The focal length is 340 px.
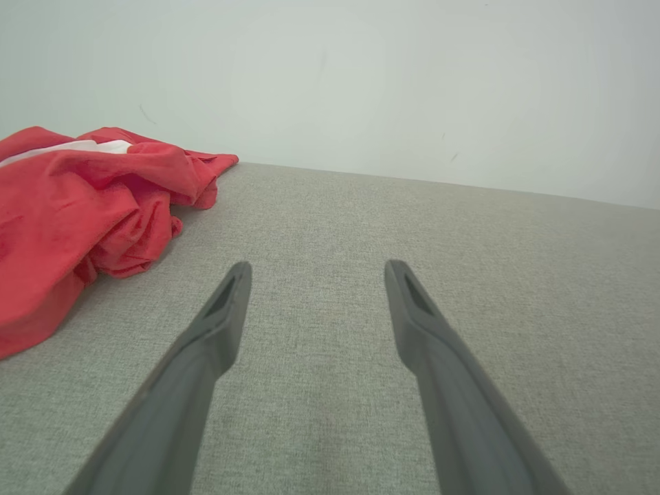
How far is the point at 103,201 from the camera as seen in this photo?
0.200 metres

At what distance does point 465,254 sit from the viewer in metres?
0.302

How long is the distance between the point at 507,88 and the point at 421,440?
0.619m

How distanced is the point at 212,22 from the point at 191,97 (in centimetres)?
12.5

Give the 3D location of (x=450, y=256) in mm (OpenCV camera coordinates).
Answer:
(106, 8, 298)

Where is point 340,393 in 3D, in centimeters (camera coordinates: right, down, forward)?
(0.6, 8.4, 18.6)

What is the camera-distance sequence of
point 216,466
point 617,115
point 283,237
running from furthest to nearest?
point 617,115 > point 283,237 > point 216,466

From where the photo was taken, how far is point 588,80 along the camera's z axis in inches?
22.90

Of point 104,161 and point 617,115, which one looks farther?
point 617,115

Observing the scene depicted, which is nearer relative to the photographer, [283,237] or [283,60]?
[283,237]

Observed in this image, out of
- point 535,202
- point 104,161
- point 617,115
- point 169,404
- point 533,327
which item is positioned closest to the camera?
point 169,404

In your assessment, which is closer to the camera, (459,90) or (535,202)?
(535,202)

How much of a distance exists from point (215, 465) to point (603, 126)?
80.1 cm

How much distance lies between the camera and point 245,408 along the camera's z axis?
0.174 m

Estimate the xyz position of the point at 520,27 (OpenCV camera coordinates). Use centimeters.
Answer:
(30.7, -35.5, 54.4)

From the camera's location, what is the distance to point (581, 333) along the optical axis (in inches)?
9.50

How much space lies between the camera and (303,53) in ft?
1.825

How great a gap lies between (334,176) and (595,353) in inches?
12.93

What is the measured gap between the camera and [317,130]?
2.021 ft

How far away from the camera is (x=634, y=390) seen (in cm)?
21.0

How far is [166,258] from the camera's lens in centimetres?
25.8

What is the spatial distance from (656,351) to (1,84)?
98.0cm

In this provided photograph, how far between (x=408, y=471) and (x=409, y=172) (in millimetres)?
569
